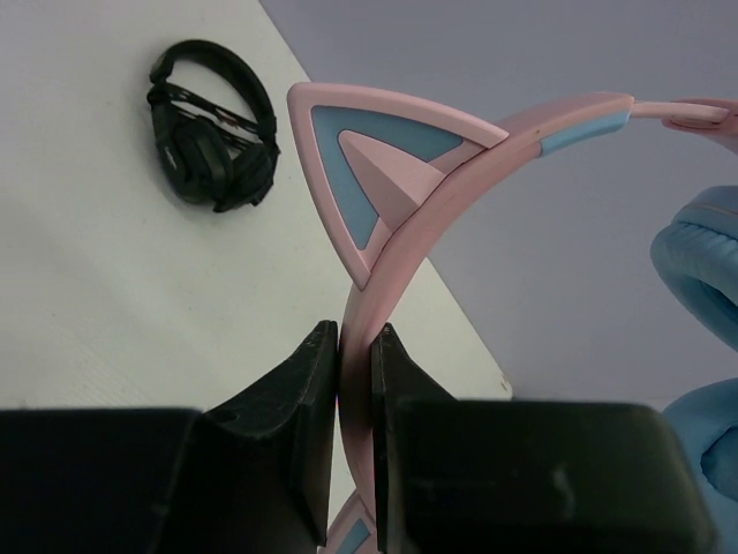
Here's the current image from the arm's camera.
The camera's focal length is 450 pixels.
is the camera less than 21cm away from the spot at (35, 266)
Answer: No
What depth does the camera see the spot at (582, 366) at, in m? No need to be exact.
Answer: About 0.93m
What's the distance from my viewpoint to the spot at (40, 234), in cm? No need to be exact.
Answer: About 38cm
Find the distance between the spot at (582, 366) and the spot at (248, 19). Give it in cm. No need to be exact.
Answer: About 87cm
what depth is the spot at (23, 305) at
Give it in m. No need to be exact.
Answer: About 0.37m
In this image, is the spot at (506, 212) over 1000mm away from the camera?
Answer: No
